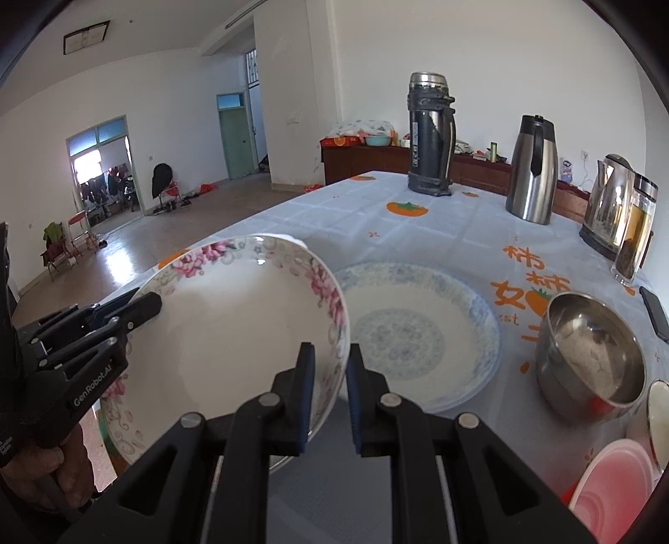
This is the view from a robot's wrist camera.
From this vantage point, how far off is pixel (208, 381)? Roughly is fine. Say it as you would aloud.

One hundred thirty-two millimetres.

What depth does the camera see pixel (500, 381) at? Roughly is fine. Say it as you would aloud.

One hundred sixty-four millimetres.

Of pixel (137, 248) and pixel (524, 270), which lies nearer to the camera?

Pixel (524, 270).

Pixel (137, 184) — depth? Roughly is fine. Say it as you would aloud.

Three thousand seven hundred twenty-six millimetres.

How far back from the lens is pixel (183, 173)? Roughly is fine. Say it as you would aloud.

Four thousand four hundred forty millimetres.

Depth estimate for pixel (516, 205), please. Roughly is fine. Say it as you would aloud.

Four hundred sixty-four millimetres.

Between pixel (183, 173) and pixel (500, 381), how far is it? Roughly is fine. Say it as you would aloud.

Five thousand eight hundred seventy-seven millimetres.

